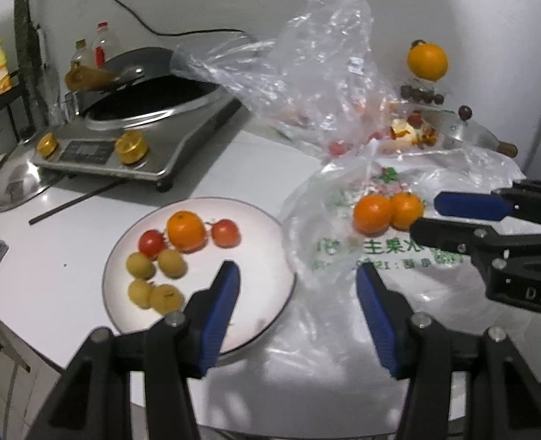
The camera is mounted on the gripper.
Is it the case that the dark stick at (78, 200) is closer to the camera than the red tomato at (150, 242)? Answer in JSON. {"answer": false}
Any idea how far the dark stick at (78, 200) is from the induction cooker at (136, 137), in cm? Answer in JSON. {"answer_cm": 17.5}
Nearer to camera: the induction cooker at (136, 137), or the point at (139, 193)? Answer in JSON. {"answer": "induction cooker at (136, 137)"}
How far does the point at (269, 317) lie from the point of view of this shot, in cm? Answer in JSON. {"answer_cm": 19.3}
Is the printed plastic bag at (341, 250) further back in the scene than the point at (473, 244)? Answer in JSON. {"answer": true}
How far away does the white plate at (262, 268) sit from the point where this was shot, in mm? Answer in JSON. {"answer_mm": 245}
